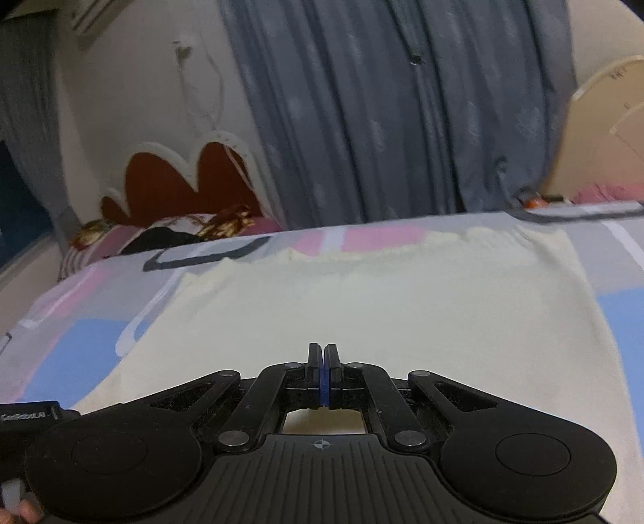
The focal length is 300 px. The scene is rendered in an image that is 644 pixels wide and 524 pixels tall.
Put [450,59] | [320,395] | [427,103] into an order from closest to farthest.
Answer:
[320,395]
[450,59]
[427,103]

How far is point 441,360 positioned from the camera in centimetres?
14.5

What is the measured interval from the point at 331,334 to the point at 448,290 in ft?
0.278

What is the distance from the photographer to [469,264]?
0.205 metres

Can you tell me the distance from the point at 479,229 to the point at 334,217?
0.968 meters

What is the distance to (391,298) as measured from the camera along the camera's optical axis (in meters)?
0.200

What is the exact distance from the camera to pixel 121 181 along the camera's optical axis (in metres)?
1.424

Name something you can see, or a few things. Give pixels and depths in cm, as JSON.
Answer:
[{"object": "bed cover", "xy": [73, 335], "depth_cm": 29.6}, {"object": "small cream knit garment", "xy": [362, 306], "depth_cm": 20.2}]

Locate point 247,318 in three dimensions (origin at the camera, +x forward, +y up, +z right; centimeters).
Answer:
(22.8, -3.1, -6.0)

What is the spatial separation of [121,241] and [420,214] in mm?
1385

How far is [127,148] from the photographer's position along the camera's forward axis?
1.312 m

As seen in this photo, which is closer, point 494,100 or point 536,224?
point 536,224

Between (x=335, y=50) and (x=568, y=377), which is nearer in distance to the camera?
(x=568, y=377)

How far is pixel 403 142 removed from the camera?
0.988m

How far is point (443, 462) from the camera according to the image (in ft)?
0.150

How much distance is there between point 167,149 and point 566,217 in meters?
1.598

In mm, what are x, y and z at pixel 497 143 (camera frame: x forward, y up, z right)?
(807, 459, 593)

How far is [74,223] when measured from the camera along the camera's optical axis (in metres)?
1.390
